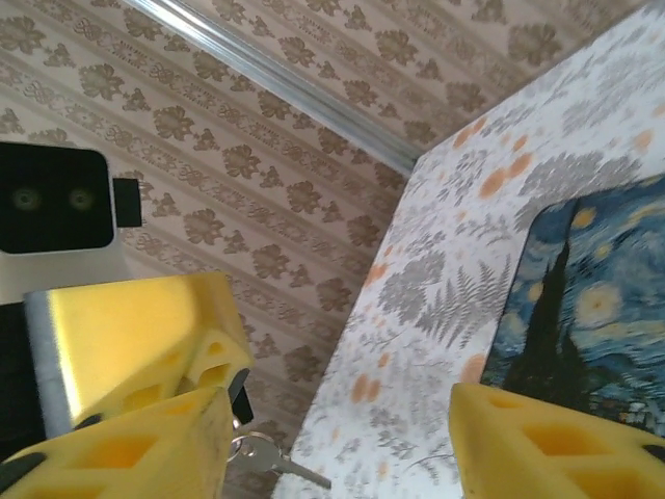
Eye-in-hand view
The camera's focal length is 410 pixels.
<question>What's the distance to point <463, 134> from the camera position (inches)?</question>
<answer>about 25.0 in</answer>
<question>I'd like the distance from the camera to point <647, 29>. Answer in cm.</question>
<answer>about 36.5 cm</answer>
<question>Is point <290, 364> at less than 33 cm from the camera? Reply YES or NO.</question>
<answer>NO</answer>
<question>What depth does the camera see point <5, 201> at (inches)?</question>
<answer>about 5.6 in</answer>
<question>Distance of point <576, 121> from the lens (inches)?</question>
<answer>about 15.5 in</answer>
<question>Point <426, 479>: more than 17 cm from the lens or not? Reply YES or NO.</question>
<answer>YES</answer>
